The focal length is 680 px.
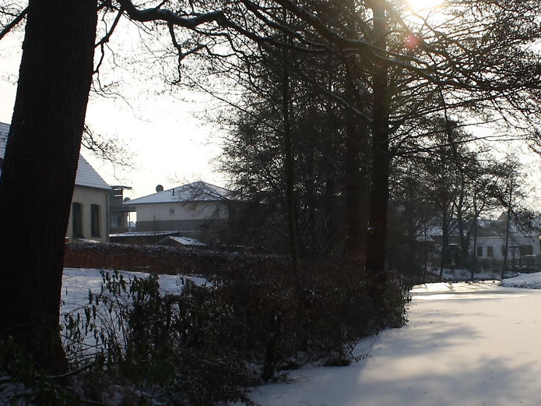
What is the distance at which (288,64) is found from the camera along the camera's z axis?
8.11 metres

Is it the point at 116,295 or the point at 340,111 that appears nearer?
the point at 116,295

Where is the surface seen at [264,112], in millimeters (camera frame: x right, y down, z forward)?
(-76, -1754, 13601)

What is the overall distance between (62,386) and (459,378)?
4007 mm

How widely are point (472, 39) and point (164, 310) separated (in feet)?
19.9

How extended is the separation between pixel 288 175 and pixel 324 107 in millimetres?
3706

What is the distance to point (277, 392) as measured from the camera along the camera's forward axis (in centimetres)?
632

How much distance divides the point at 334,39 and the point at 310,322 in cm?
327

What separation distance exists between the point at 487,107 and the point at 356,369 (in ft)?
16.0

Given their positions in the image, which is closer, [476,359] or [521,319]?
[476,359]

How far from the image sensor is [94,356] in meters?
4.89

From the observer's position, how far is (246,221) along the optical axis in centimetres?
2193

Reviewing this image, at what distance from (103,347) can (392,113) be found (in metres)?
9.03

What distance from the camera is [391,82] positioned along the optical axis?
9.99 m

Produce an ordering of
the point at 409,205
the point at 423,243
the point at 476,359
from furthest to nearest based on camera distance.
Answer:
the point at 423,243
the point at 409,205
the point at 476,359

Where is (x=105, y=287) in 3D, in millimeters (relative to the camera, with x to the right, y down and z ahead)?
(-1467, 770, 6402)

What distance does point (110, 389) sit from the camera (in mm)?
4583

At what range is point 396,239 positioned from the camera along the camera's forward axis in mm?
25369

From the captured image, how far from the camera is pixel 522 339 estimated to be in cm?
955

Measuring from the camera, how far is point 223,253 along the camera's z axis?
1764cm

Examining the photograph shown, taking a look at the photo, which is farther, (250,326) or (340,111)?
(340,111)

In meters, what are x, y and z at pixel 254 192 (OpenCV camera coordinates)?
(-0.41, -0.29, 21.22)

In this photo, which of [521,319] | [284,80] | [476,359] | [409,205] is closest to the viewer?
[476,359]
